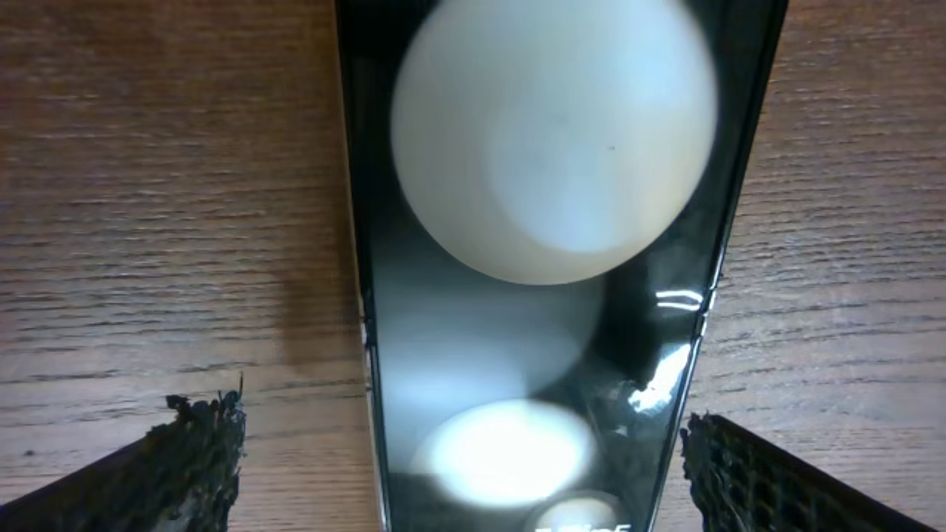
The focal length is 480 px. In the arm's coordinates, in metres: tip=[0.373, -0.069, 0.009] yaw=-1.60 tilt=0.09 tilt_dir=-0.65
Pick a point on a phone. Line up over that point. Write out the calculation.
Phone: at (547, 368)
Where the gripper would land: (466, 397)
Gap right in the picture ≈ 0.017 m
Gap up in the picture ≈ 0.007 m
Picture right, in the arm's axes = (cos(yaw), sin(yaw)) = (cos(-1.60), sin(-1.60)) = (-0.029, -1.000)
Picture up, in the arm's axes = (-sin(yaw), cos(yaw)) = (1.000, -0.029)
Move = gap right × picture right + gap up × picture up = 0.017 × (-0.029, -1.000) + 0.007 × (1.000, -0.029) = (0.007, -0.017) m
Target = tip + move = (0.373, -0.069) + (0.007, -0.017) = (0.380, -0.086) m
Length of the move = √(0.007² + (-0.017)²) = 0.018 m
Lined up already (within 0.02 m)? 0.018 < 0.02, so yes
